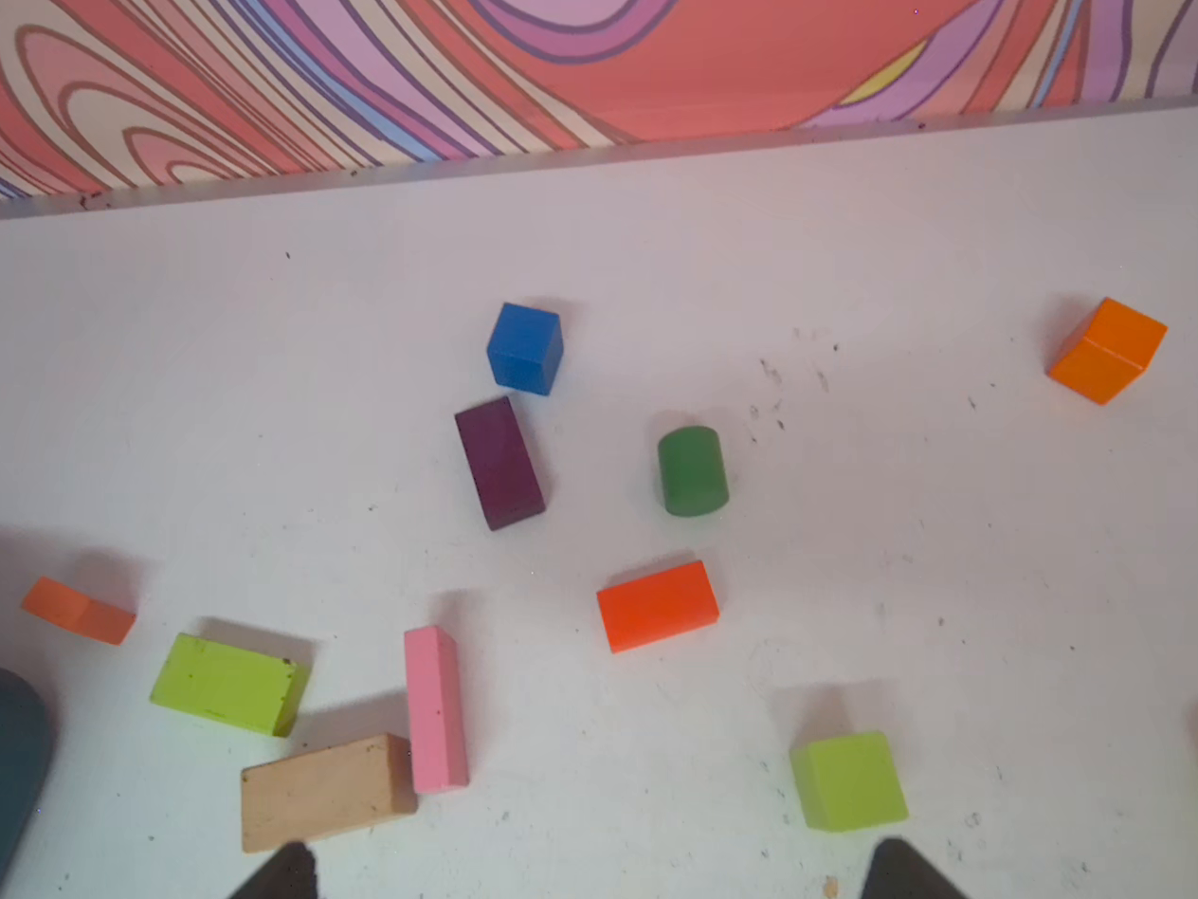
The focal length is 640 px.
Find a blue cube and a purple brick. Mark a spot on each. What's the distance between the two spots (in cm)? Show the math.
Blue cube: at (529, 336), depth ≈ 32.6 cm
Purple brick: at (503, 474), depth ≈ 31.3 cm
Difference in the image plane ≈ 6.8 cm
Depth difference = 32.6 - 31.3 = 1.3 cm
Distance = √(difference in the image plane² + depth difference²) = √(6.8² + 1.3²) = 6.9 cm
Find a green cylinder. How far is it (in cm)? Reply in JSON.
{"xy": [693, 474], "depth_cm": 29.5}
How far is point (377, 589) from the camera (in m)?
0.312
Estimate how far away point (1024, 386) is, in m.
0.332
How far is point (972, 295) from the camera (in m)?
0.355
